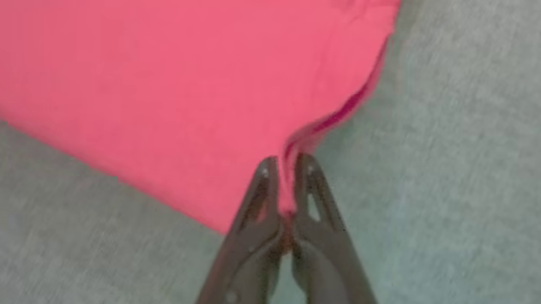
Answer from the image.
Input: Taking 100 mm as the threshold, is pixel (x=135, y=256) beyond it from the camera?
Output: Yes.
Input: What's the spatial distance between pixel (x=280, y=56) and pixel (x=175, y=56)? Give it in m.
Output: 0.040
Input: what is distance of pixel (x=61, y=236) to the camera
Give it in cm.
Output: 17.2
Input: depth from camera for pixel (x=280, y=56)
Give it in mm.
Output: 156
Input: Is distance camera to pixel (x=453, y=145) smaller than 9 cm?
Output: No.
